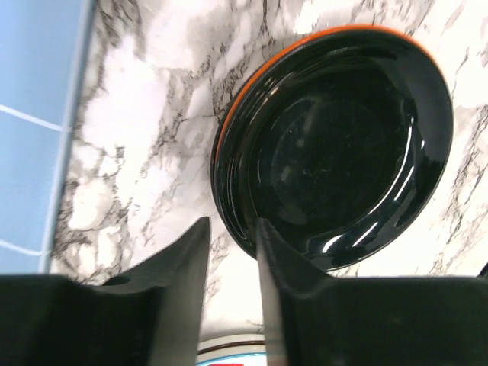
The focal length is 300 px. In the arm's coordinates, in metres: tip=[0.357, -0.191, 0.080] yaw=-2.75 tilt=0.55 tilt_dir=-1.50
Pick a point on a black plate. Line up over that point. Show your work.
Black plate: pixel (334, 137)
Going straight down, the gripper lands at: (227, 205)
Error right in the image ≈ 0.068 m
Error up in the image ≈ 0.035 m
Image right, in the arm's axes = (cos(yaw), sin(yaw)) = (cos(-2.75), sin(-2.75)) = (-0.924, -0.382)
Image up, in the arm's axes = (-sin(yaw), cos(yaw)) = (0.382, -0.924)
Move = error right × image right + error up × image up = 0.068 × (-0.924, -0.382) + 0.035 × (0.382, -0.924) = (-0.049, -0.058) m
New position = tip + move = (0.357, -0.191) + (-0.049, -0.058) = (0.308, -0.249) m
Length of the move = √((-0.049)² + (-0.058)²) = 0.076 m
Lined up before moving (within 0.02 m)? 0.076 ≥ 0.02, so no
